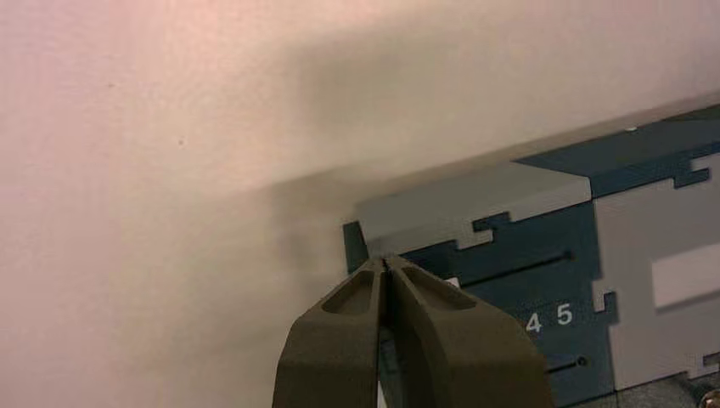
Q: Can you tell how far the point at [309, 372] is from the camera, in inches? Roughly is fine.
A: Approx. 3 inches
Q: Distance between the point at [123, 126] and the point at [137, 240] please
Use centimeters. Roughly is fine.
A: Approx. 7 centimeters
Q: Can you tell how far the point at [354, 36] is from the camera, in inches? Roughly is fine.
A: Approx. 9 inches
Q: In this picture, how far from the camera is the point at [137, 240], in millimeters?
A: Approx. 229 millimeters
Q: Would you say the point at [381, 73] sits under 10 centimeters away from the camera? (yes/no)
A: No
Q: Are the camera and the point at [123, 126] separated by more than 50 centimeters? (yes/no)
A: No
